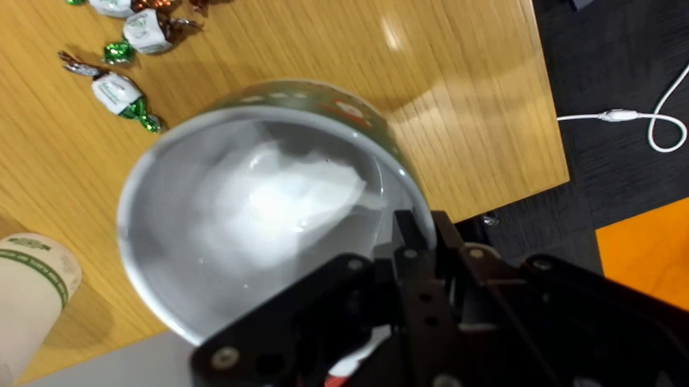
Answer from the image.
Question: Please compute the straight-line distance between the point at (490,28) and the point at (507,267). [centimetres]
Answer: about 17 centimeters

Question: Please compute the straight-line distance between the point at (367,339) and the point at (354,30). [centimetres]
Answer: about 18 centimeters

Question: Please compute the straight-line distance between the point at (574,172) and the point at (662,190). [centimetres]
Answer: about 28 centimeters

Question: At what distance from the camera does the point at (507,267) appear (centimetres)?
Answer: about 12 centimeters

